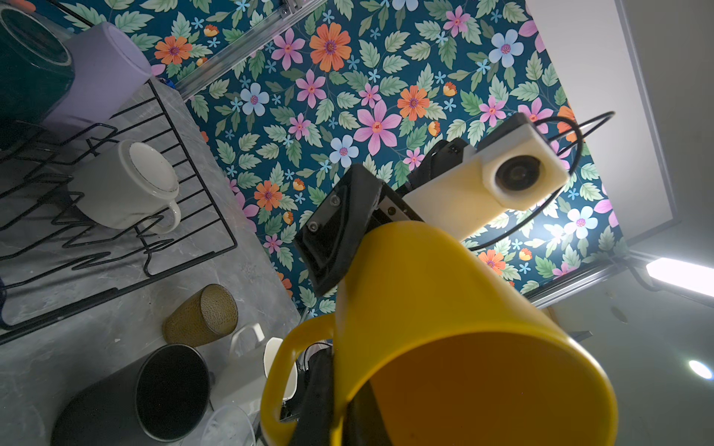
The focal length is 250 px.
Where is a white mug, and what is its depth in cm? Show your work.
Position in the image: (124, 185)
Edges: (121, 229), (132, 140)
Size in pixels = √((132 - 121)² + (229 - 140)²) = 90 px
True size ≈ 10.7 cm
Distance from the camera = focal length · true size / size in pixels = 250 · 10.7 / 90 = 29.7 cm
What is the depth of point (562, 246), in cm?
73.4
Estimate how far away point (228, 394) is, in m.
0.352
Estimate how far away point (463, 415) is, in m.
0.112
